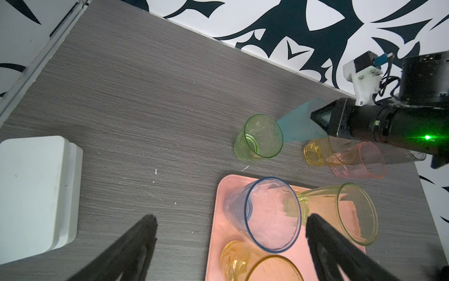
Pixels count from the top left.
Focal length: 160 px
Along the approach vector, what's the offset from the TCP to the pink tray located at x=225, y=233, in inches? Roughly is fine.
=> 5
